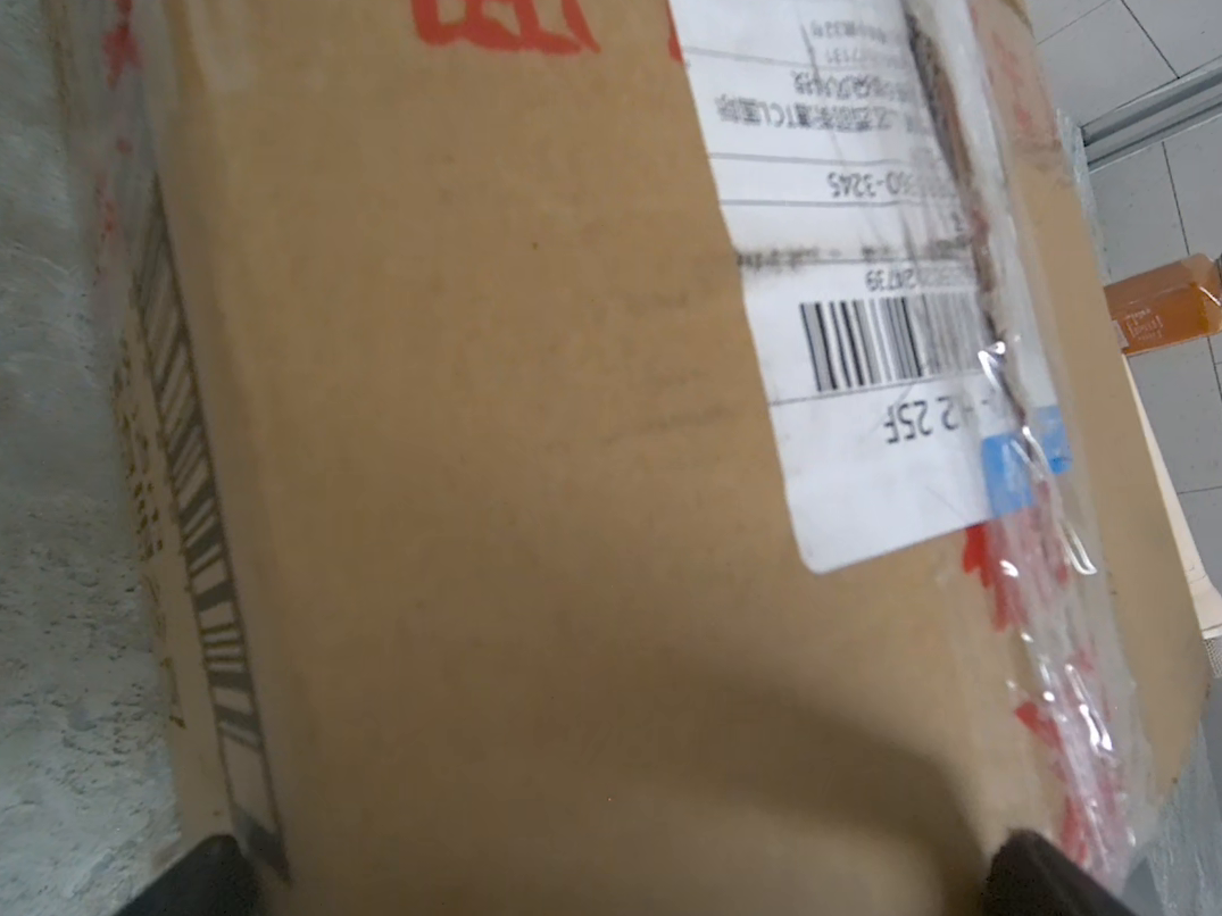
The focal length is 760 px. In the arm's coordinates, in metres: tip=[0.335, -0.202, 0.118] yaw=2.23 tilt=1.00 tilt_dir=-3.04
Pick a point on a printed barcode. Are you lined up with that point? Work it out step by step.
Printed barcode: pixel (876, 342)
Where the gripper would land if it went straight down: (609, 879)
Offset right in the picture ≈ 0.014 m
Offset up in the picture ≈ 0.059 m
Picture right, in the arm's axes = (cos(yaw), sin(yaw)) = (cos(2.23), sin(2.23)) = (-0.612, 0.790)
Picture up, in the arm's axes = (-sin(yaw), cos(yaw)) = (-0.790, -0.612)
Move = offset right × picture right + offset up × picture up = 0.014 × (-0.612, 0.790) + 0.059 × (-0.790, -0.612) = (-0.055, -0.025) m
New position = tip + move = (0.335, -0.202) + (-0.055, -0.025) = (0.280, -0.227) m
Distance to move = √((-0.055)² + (-0.025)²) = 0.060 m
Lined up (within 0.02 m)? 0.060 ≥ 0.02, so no
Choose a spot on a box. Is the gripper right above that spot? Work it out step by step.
Box: pixel (612, 777)
Where the gripper would land if it went straight down: (609, 879)
Offset right in the picture ≈ -0.021 m
Offset up in the picture ≈ 0.012 m
Picture right, in the arm's axes = (cos(yaw), sin(yaw)) = (cos(2.23), sin(2.23)) = (-0.612, 0.790)
Picture up, in the arm's axes = (-sin(yaw), cos(yaw)) = (-0.790, -0.612)
Move = offset right × picture right + offset up × picture up = -0.021 × (-0.612, 0.790) + 0.012 × (-0.790, -0.612) = (0.003, -0.024) m
New position = tip + move = (0.335, -0.202) + (0.003, -0.024) = (0.338, -0.226) m
Distance to move = √(0.003² + (-0.024)²) = 0.024 m
Lined up (within 0.02 m)? 0.024 ≥ 0.02, so no
